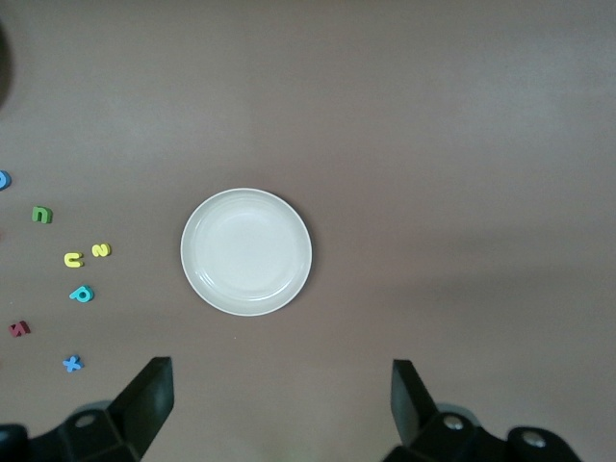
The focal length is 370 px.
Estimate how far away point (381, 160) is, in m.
0.560
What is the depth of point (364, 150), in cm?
55.7
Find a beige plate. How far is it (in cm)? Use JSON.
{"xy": [247, 253], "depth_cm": 58.2}
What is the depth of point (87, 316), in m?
0.612
